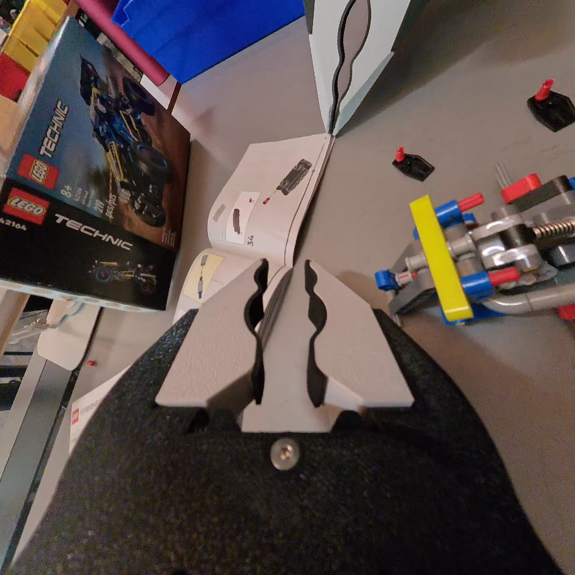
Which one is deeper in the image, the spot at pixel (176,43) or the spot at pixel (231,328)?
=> spot at pixel (176,43)
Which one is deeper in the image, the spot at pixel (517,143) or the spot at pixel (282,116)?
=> spot at pixel (282,116)
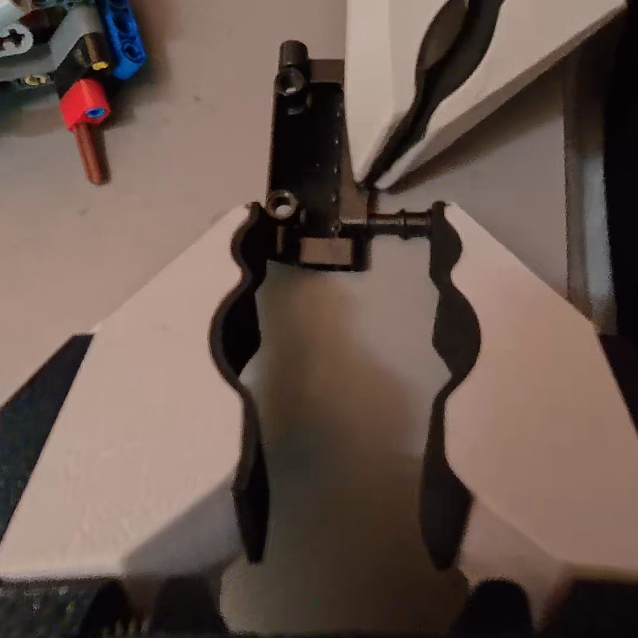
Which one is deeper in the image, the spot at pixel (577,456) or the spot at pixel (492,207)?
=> spot at pixel (492,207)
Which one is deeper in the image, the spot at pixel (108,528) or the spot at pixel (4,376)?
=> spot at pixel (4,376)
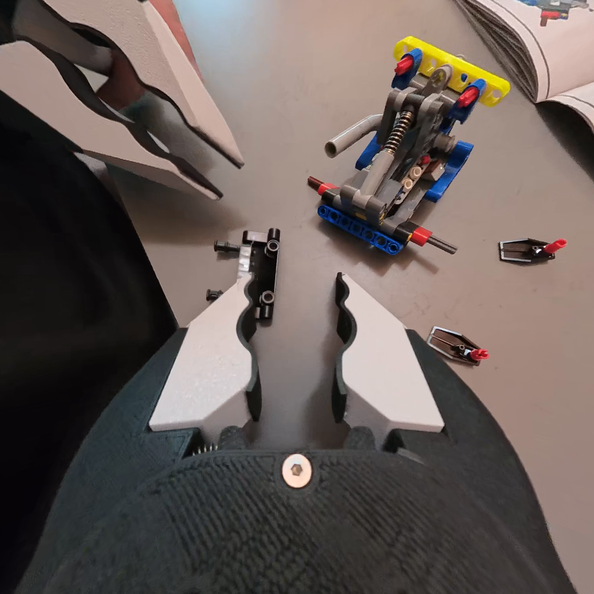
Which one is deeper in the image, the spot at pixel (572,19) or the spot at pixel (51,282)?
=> spot at pixel (572,19)
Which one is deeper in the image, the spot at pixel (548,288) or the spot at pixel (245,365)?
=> spot at pixel (548,288)
